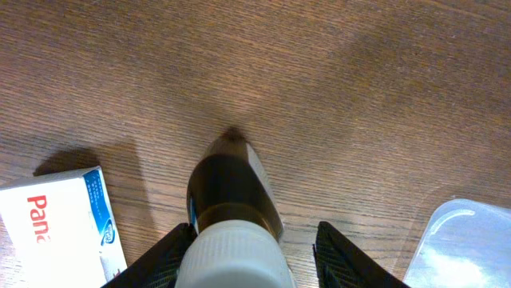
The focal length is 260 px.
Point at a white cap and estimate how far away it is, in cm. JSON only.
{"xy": [235, 259], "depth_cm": 6.3}
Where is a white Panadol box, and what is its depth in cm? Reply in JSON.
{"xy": [56, 209], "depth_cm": 14.0}
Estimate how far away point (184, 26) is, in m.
0.15
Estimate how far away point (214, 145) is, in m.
0.15
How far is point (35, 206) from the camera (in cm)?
14.0
